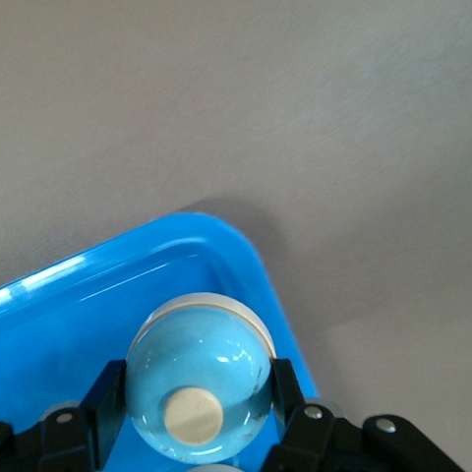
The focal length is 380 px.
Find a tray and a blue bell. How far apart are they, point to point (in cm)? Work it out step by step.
Tray: pixel (33, 306), depth ≈ 19.3 cm
Blue bell: pixel (197, 378), depth ≈ 12.6 cm
Difference across the image ≈ 8.9 cm
Depth difference = 19.3 - 12.6 = 6.7 cm
Straight-line distance = sqrt(difference across the image^2 + depth difference^2) = sqrt(8.9^2 + 6.7^2) = 11.1 cm
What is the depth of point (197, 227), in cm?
17.1
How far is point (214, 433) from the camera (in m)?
0.12
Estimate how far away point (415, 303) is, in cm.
20.8
